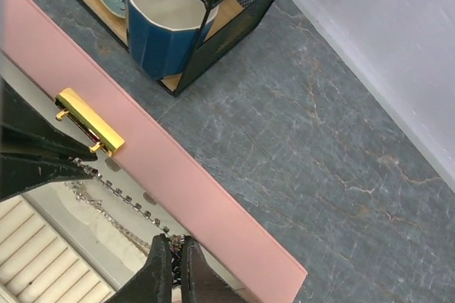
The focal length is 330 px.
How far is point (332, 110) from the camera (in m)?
0.454
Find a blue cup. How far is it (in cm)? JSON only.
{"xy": [159, 56], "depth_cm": 32.6}
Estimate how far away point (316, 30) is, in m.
0.471
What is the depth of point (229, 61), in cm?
43.1
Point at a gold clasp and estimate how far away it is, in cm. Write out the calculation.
Location: (74, 109)
Opposite edges: (56, 96), (114, 153)
Size in pixels = sqrt((114 - 56)**2 + (153 - 96)**2) = 81 px
Physical size ~ 3.1 cm
Depth = focal length * physical size / size in pixels = 330 * 3.1 / 81 = 12.6 cm
